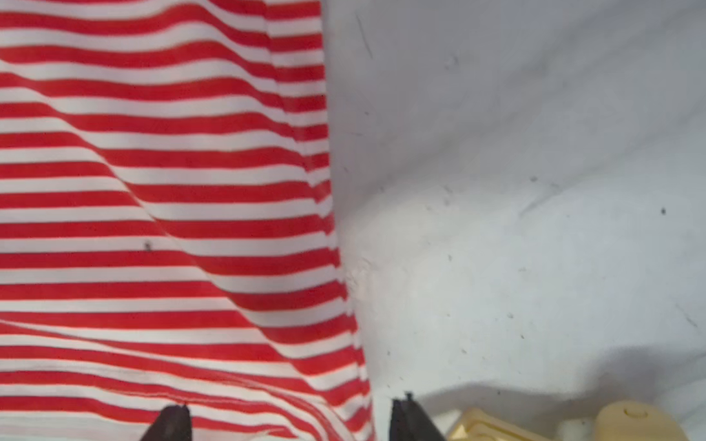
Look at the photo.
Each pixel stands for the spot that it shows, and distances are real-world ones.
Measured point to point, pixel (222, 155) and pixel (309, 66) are 0.039 metres apart.
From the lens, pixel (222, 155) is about 0.136 metres away.
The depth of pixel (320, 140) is 0.145 metres.
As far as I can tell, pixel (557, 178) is 0.166 metres from the camera.
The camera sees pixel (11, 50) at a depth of 0.117 metres.
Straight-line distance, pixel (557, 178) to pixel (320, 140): 0.086 metres.
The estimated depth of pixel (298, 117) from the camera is 0.142 metres.
